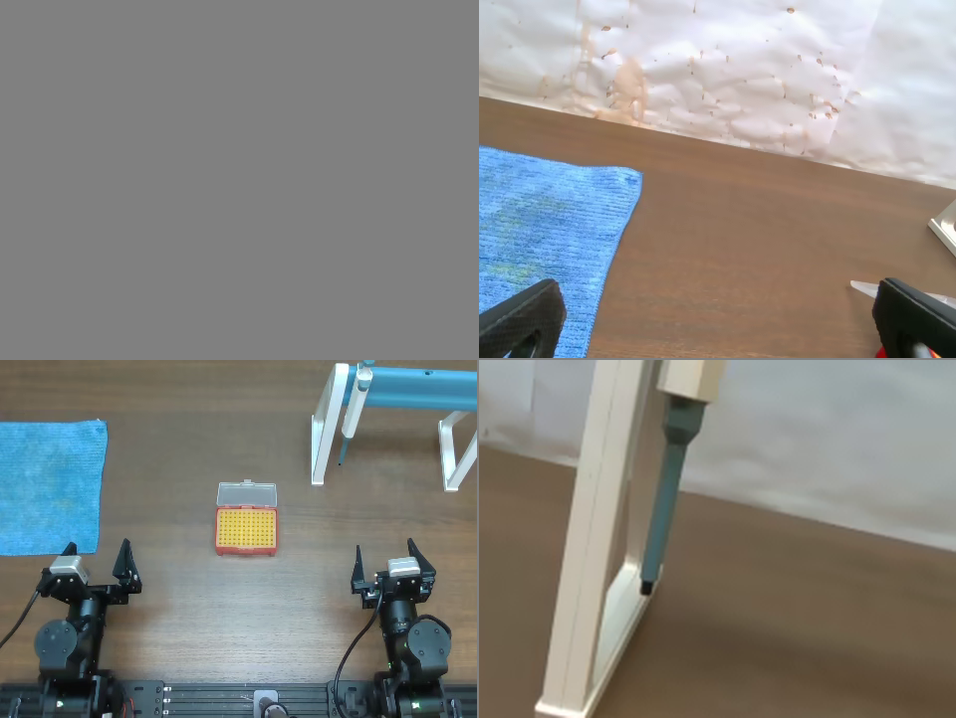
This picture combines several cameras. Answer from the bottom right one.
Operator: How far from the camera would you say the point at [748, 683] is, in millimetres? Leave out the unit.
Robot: 399
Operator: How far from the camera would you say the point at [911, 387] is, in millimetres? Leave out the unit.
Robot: 580
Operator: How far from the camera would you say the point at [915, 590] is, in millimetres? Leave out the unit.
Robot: 541
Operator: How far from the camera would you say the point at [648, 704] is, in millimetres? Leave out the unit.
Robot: 369
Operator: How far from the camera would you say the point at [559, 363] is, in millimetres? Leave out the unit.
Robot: 604
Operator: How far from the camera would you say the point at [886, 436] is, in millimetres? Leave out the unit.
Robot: 597
